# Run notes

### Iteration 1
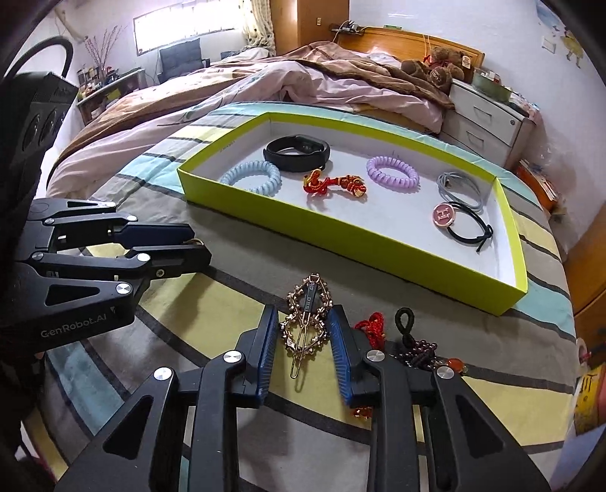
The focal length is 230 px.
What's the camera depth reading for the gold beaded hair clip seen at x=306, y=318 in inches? Roughly 4.9 in from the viewpoint.
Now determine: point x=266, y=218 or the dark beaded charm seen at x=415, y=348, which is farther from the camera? Point x=266, y=218 is deeper.
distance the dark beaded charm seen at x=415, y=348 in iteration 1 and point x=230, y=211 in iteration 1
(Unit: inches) Best guess: 6.2 in.

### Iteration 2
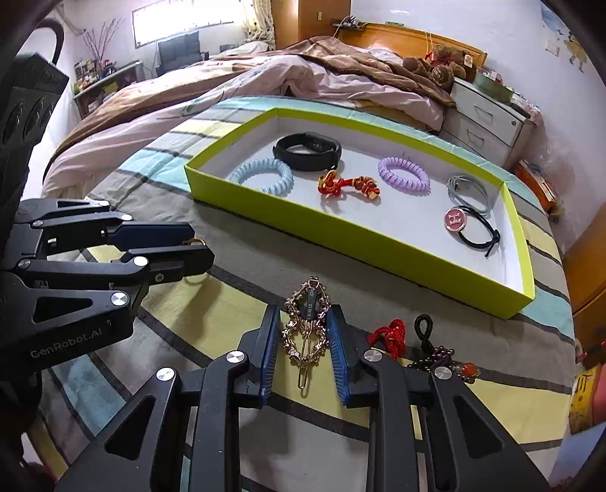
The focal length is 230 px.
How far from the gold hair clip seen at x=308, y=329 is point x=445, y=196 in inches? Straight line: 7.2 in.

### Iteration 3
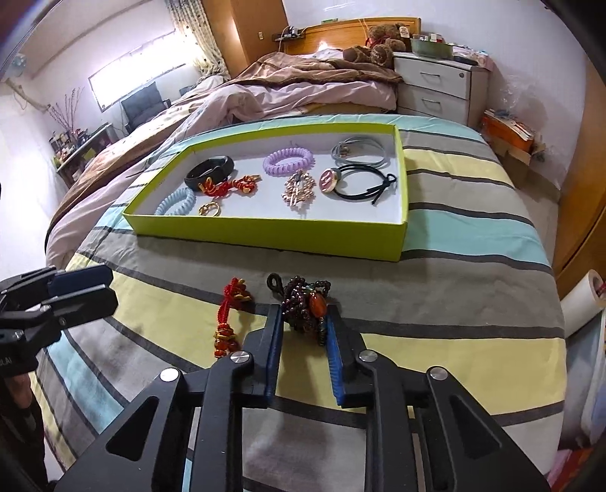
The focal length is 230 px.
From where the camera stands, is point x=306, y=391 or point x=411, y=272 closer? It looks like point x=306, y=391 is nearer.
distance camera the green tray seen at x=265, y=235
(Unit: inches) 6.1 in, roughly.
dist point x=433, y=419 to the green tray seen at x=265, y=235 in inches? Roughly 5.4 in.
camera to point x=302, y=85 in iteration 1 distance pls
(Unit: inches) That's 24.4 in.
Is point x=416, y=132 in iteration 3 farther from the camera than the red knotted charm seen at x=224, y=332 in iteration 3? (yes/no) yes
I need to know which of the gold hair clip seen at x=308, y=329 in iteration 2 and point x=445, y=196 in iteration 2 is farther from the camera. Point x=445, y=196 in iteration 2 is further.
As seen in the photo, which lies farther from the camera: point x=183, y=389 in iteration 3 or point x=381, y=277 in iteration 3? Point x=381, y=277 in iteration 3.
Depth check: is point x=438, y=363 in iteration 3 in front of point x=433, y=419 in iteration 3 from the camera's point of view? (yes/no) no
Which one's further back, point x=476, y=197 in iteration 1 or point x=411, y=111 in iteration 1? The farther one is point x=411, y=111 in iteration 1.
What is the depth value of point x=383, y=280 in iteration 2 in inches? 5.6 in from the camera.
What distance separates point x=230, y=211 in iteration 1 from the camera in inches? About 6.8 in.
